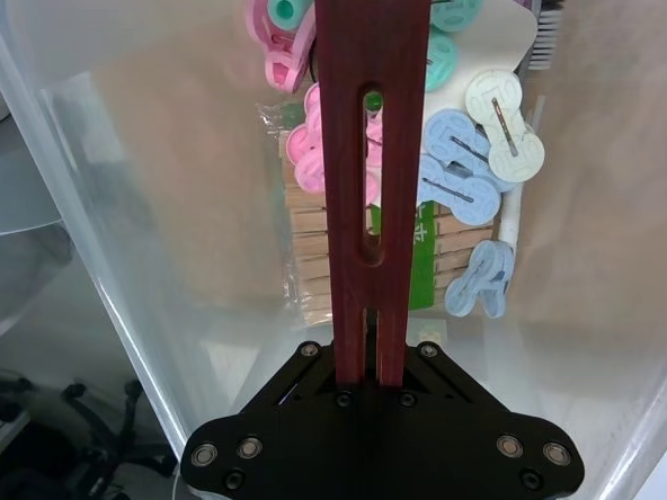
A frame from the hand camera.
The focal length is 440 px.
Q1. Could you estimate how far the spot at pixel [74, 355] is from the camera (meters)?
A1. 1.673

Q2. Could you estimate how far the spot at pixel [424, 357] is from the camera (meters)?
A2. 0.143

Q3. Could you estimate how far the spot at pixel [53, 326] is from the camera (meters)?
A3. 1.594

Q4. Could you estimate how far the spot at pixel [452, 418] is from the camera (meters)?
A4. 0.117

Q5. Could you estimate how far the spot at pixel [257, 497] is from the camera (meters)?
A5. 0.099

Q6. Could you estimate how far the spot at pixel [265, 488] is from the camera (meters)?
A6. 0.101

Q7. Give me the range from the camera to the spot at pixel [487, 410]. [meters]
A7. 0.119

